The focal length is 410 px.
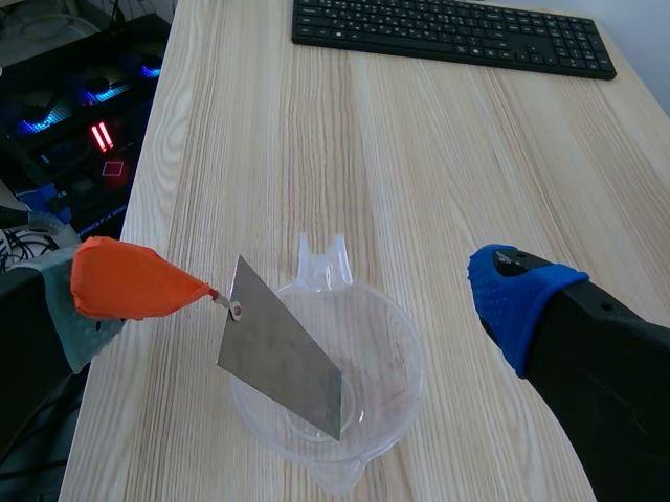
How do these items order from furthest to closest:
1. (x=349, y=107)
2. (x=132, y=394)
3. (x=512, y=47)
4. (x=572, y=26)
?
(x=572, y=26), (x=512, y=47), (x=349, y=107), (x=132, y=394)

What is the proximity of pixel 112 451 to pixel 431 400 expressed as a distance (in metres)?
0.201

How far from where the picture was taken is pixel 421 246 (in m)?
0.346

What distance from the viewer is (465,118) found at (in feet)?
1.448

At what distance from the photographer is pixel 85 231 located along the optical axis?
0.896m

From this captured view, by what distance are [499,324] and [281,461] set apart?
0.197 meters

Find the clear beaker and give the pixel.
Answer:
(404, 350)

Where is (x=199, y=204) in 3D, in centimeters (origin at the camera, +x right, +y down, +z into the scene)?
(-11.7, -3.7, 33.8)

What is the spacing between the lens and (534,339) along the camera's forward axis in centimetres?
9.2

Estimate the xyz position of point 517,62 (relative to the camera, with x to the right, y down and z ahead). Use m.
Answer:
(0.217, -0.230, 0.499)

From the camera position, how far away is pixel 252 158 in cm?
37.3

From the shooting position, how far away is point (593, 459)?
74 millimetres

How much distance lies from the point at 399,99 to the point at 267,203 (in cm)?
20.2

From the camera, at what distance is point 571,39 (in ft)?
1.750

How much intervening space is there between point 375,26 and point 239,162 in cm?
26.4

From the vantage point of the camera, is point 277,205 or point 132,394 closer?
point 132,394

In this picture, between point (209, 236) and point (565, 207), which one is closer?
point (209, 236)

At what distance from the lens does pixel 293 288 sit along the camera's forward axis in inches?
8.56
